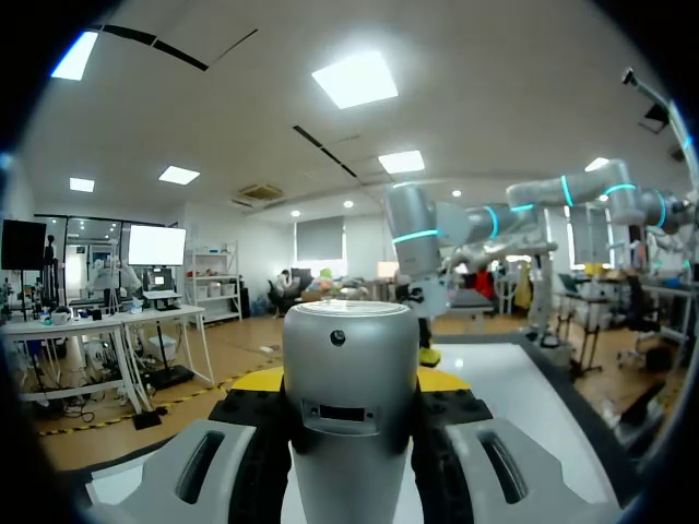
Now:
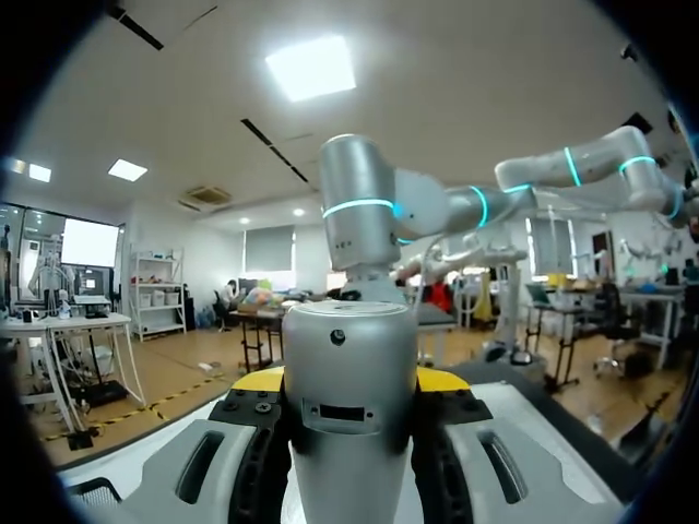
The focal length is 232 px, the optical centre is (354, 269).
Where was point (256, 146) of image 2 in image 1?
[307, 148]
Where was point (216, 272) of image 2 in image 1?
[270, 262]
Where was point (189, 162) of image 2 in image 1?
[242, 164]
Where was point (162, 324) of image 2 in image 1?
[218, 313]
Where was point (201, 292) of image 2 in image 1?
[255, 282]
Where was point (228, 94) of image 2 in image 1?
[278, 105]
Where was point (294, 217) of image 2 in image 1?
[344, 209]
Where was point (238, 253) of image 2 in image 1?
[290, 244]
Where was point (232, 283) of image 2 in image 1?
[285, 272]
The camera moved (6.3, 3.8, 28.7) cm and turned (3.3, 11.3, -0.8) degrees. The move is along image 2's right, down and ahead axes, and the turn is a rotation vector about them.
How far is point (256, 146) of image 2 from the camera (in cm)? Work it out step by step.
Match in image 1: (307, 148)
Lens distortion: too large to triangulate
Depth ≈ 234.8 cm
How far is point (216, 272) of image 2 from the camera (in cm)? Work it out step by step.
Match in image 1: (270, 262)
Lens distortion: too large to triangulate
Depth ≈ 492.2 cm
